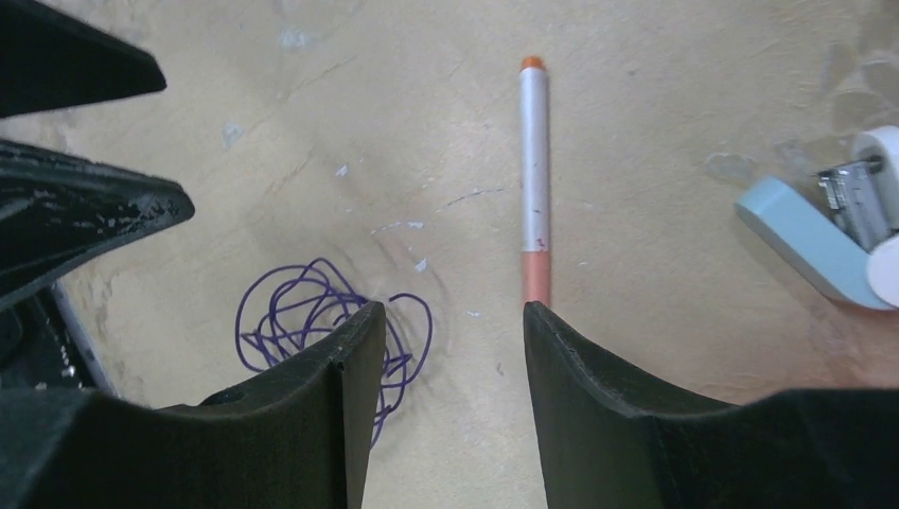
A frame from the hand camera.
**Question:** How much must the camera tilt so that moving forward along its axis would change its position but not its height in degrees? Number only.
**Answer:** 71

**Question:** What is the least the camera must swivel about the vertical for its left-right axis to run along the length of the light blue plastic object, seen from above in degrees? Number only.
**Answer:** 48

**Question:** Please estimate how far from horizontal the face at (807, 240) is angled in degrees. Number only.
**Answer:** 9

